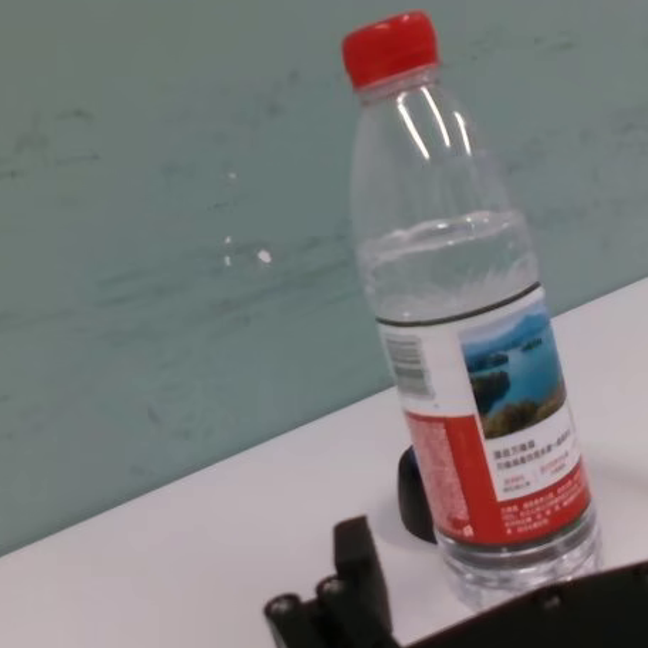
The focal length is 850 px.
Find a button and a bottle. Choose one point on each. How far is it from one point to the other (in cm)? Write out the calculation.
Button: pixel (411, 490), depth ≈ 40.8 cm
Bottle: pixel (473, 341), depth ≈ 29.2 cm
Gap across the image ≈ 7.2 cm
Depth gap = 40.8 - 29.2 = 11.6 cm
Total distance = sqrt(gap across the image^2 + depth gap^2) = sqrt(7.2^2 + 11.6^2) = 13.7 cm
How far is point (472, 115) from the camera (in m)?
0.643
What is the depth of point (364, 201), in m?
0.305
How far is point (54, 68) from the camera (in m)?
0.508
